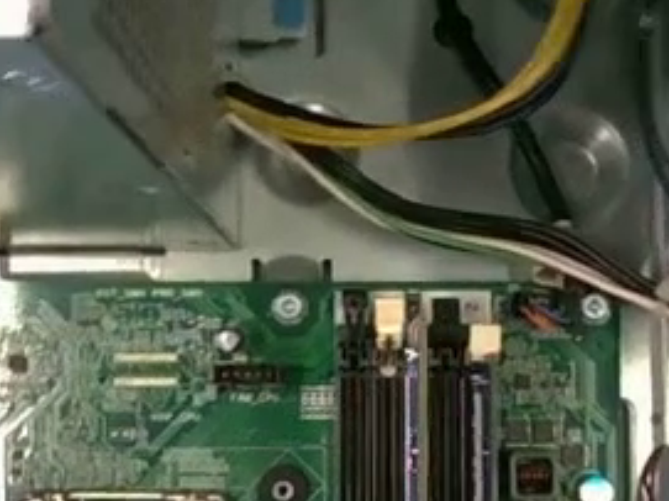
Check if pixel (x=576, y=307) is closer to camera than pixel (x=556, y=30).
no
Depth comparison between pixel (x=556, y=55) and the green motherboard at pixel (x=193, y=388): which is farther?
the green motherboard at pixel (x=193, y=388)
For this image, determine the depth of pixel (x=566, y=240). Use cm. Round it. Spell it out.
twenty-three centimetres
I'm wondering how far pixel (x=566, y=240) is from the green motherboard at pixel (x=193, y=388). Use cm. Round it. Spell it out.
nine centimetres
Between pixel (x=556, y=55) and pixel (x=420, y=287), how far is it? Use cm. Round it. Spell it out.
seven centimetres
